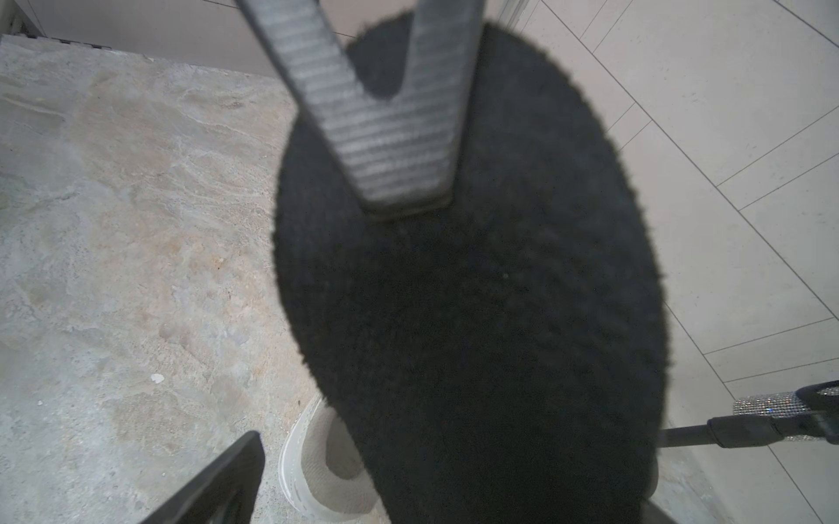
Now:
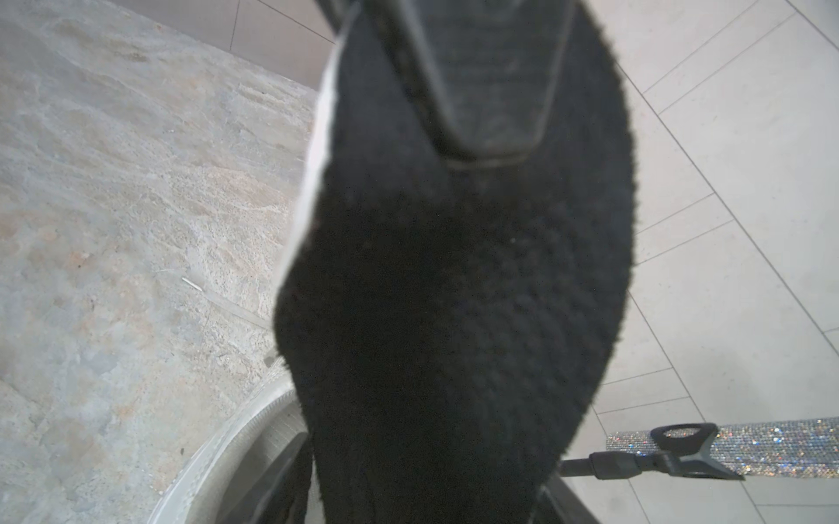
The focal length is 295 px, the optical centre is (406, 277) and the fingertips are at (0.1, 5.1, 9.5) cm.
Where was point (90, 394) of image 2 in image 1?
[235, 358]
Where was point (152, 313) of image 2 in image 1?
[267, 299]
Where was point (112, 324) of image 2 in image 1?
[243, 308]
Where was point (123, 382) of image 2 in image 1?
[255, 350]
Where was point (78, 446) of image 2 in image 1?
[232, 395]
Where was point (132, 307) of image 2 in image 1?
[254, 295]
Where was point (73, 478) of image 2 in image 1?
[232, 417]
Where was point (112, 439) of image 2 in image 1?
[253, 391]
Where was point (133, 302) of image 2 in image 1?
[254, 292]
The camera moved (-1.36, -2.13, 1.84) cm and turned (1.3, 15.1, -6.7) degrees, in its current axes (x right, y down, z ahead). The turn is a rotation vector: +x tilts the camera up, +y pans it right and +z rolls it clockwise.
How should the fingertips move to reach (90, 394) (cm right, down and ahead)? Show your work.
In image 1: (235, 358)
Lens distortion: small
Without the rotation = (235, 358) rotated by (-1.3, -15.1, 6.7) degrees = (95, 354)
Disparity in y = 354 − 394 = -40 px
Pixels from centre = 354 − 277 = 77 px
Depth = (focal length × move down − pixels from centre × move ahead) ÷ disparity = (295 × (-2.13) − 77 × 1.84) ÷ (-40) = (-628.35 − 141.68) ÷ (-40) = -770.03 ÷ (-40) = 19.3 cm
Right of the camera ≈ -20.8 cm
Down from the camera ≈ 7.1 cm
From the fingertips = (right, down, depth) − fingertips = (-20.8, 7.1, 19.3) − (0.1, 5.1, 9.5) = (-20.9, 2.0, 9.8) cm
Is that point where the fingertips would close? no
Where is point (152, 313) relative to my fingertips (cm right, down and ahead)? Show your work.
In image 1: (267, 299)
Lens distortion: small
Without the rotation = (267, 299) rotated by (-1.3, -15.1, 6.7) degrees = (153, 286)
Disparity in y = 286 − 313 = -27 px
Pixels from centre = 286 − 277 = 9 px
Depth = (focal length × move down − pixels from centre × move ahead) ÷ disparity = (295 × (-2.13) − 9 × 1.84) ÷ (-27) = (-628.35 − 16.56) ÷ (-27) = -644.91 ÷ (-27) = 23.9 cm
Right of the camera ≈ -20.6 cm
Down from the camera ≈ 2.7 cm
From the fingertips = (right, down, depth) − fingertips = (-20.6, 2.7, 23.9) − (0.1, 5.1, 9.5) = (-20.7, -2.4, 14.4) cm
Is that point where the fingertips would close? no
